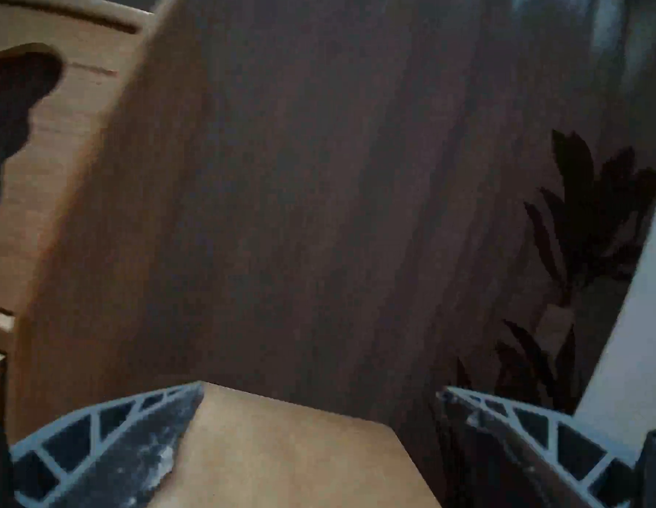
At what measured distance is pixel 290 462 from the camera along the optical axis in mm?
391

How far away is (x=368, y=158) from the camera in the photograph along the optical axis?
3.551 ft

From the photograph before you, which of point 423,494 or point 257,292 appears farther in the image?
point 257,292

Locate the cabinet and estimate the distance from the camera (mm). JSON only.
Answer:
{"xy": [105, 182], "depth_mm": 204}

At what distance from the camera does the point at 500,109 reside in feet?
3.754

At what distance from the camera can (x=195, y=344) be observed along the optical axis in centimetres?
103.1

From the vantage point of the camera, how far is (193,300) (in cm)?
102.1

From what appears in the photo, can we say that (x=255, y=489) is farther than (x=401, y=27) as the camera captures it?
No

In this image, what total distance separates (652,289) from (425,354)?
2.554 ft

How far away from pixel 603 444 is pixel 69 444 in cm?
11.1

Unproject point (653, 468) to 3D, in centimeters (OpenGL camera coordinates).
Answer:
(5.3, -3.4, -4.4)

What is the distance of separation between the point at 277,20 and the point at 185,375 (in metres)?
1.098

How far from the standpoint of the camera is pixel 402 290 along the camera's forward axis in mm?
1131

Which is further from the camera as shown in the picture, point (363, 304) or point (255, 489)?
point (363, 304)

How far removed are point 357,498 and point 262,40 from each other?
1.141 m

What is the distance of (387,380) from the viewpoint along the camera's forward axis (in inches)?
45.61

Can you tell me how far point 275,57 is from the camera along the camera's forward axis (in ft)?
3.387

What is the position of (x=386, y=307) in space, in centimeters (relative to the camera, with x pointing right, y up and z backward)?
(18.6, -16.5, -112.7)
